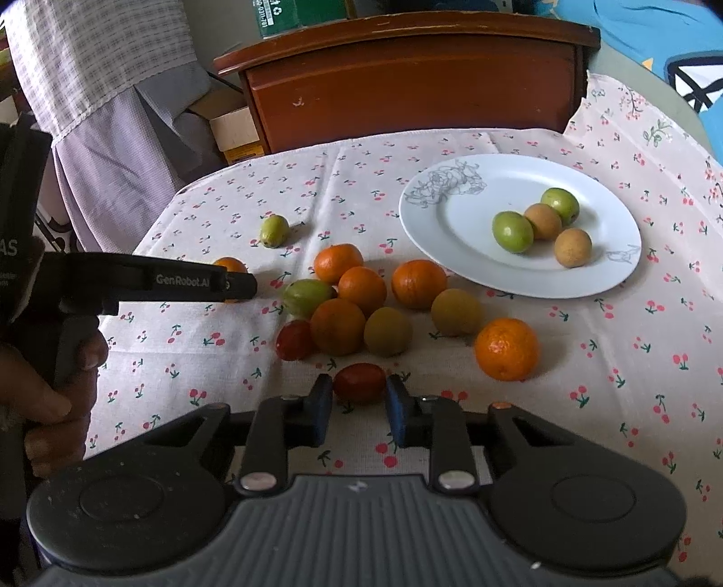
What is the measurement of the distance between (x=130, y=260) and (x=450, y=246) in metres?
0.198

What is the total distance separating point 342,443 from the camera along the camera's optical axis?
15.8 centimetres

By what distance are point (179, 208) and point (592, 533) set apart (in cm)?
48.6

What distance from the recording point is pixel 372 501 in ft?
0.168

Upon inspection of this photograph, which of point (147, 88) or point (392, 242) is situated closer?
point (392, 242)

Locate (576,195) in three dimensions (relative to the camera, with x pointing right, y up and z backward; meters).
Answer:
(0.205, 0.100, -0.254)

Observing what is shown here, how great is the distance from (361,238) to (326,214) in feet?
0.175

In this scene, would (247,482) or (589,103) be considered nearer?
(247,482)

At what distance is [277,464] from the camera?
0.063 metres

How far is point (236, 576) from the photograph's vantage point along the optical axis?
3.3cm

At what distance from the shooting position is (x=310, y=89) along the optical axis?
0.370 meters

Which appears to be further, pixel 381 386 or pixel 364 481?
pixel 381 386

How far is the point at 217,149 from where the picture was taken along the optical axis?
0.578m

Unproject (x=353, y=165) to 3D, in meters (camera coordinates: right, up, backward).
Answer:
(-0.004, 0.160, -0.368)

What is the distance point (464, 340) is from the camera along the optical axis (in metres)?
0.186

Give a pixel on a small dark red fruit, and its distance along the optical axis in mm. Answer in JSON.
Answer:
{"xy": [359, 383], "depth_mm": 140}

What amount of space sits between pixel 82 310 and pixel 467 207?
278 mm

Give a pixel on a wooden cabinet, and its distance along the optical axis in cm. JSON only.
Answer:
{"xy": [416, 81], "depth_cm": 35.0}

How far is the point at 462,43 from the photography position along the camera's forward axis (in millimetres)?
299
